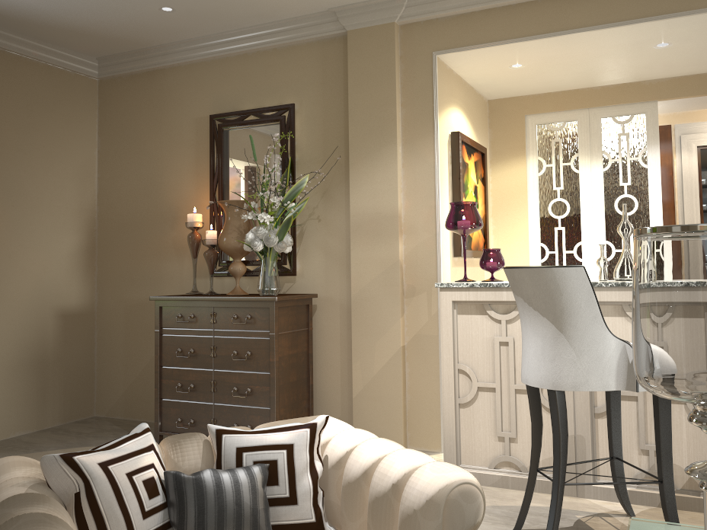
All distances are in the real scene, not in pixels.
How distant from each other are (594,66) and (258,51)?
1.96 meters

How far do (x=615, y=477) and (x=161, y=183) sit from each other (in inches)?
124

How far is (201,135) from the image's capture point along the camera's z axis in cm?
417

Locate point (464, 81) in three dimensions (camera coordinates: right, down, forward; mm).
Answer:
(665, -1103, 3988)

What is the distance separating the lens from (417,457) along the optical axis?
4.56 ft

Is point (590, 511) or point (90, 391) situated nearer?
point (590, 511)

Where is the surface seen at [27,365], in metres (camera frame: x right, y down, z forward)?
(-1.94, 0.60, 4.07)

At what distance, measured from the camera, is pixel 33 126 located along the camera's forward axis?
4.10 metres

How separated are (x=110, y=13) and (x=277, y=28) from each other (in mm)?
927

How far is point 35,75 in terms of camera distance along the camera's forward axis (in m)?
4.11

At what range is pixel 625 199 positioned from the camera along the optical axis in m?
4.12

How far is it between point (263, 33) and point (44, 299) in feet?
6.90

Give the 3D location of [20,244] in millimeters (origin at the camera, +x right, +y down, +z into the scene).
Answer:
(-1977, -126, 4027)

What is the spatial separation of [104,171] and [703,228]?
4.16 meters

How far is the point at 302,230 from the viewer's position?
385 cm

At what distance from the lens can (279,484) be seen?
4.81 feet

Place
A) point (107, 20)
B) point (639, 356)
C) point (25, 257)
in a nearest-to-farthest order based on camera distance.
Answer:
point (639, 356)
point (107, 20)
point (25, 257)

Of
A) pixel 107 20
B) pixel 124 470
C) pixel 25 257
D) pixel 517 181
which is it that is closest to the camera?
pixel 124 470

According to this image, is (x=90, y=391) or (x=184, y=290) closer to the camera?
(x=184, y=290)

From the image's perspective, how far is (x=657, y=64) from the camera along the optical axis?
147 inches

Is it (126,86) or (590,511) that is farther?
(126,86)

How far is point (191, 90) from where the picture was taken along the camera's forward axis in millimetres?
4209

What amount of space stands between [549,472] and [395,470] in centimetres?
172
